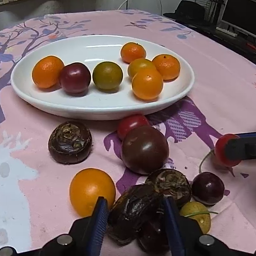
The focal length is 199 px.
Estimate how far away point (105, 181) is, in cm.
13.6
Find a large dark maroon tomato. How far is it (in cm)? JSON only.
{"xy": [144, 149], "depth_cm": 15.6}
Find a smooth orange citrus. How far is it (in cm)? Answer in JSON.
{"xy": [92, 190], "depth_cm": 12.9}
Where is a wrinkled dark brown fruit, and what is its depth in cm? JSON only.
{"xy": [134, 212], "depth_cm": 11.3}
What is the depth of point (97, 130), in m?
0.204
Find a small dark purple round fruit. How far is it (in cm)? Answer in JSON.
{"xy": [208, 188], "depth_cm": 14.9}
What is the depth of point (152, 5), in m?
1.072
